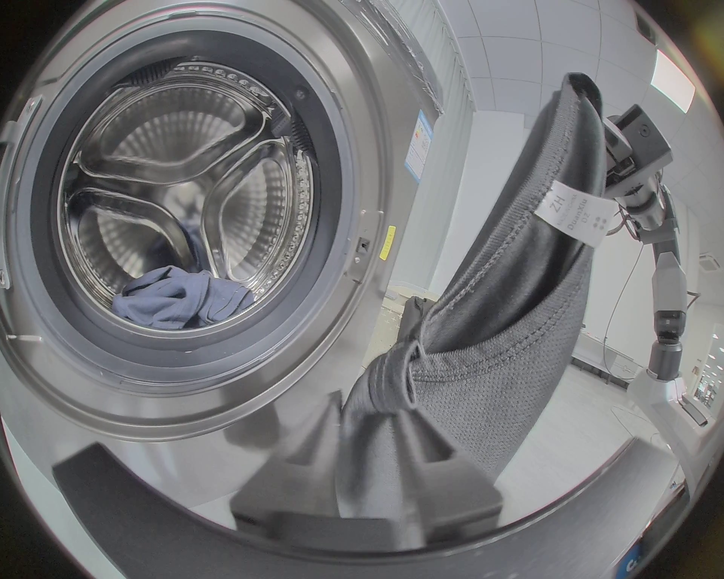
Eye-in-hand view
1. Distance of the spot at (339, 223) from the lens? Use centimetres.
Approx. 21.9 centimetres.
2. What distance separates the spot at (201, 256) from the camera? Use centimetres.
Approx. 32.2 centimetres.
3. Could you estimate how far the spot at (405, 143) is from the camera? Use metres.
Approx. 0.241 metres.
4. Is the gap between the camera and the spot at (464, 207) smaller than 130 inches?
Yes.
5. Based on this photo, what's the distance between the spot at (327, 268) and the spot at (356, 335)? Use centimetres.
Approx. 13.8 centimetres.
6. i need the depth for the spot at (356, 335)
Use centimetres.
Approx. 31.8 centimetres.
